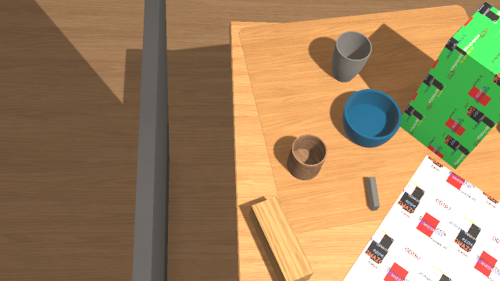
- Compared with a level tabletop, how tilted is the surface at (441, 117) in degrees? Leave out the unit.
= 90
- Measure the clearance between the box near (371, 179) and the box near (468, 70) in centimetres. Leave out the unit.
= 13
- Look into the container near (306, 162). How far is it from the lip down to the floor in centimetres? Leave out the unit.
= 5
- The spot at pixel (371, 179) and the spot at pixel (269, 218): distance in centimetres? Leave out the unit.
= 20
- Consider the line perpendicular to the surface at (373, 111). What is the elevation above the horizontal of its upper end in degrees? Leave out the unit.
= 90
